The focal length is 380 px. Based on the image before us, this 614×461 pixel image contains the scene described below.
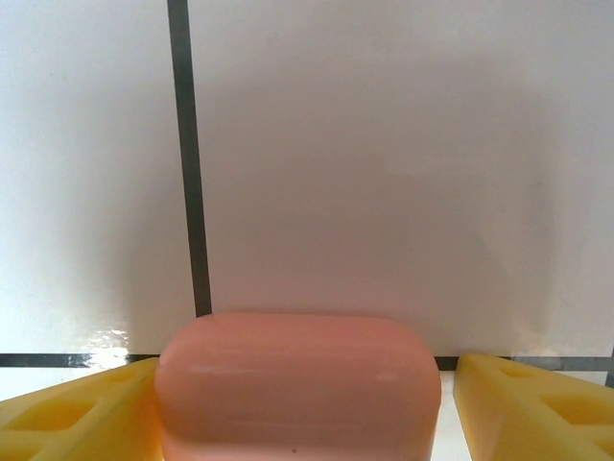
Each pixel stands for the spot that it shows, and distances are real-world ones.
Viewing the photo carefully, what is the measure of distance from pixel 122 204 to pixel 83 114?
0.065 feet

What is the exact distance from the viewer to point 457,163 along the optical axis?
7.9 centimetres

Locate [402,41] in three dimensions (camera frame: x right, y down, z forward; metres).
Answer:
(0.019, -0.037, 0.073)

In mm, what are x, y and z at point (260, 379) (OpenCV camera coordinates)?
(-9, 27, 71)

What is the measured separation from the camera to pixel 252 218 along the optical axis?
83mm

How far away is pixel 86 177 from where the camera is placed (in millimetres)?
81

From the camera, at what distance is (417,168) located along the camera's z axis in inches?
3.13

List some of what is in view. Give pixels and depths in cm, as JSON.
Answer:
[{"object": "coral-pink charging case", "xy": [297, 384], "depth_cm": 7.1}]

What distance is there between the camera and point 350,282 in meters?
0.087

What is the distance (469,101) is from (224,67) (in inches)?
1.95

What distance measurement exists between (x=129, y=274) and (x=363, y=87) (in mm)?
66

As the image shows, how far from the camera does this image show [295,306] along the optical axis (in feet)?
0.291

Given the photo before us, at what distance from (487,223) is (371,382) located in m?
0.042

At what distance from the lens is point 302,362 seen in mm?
71

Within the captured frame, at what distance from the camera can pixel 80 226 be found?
0.277 ft
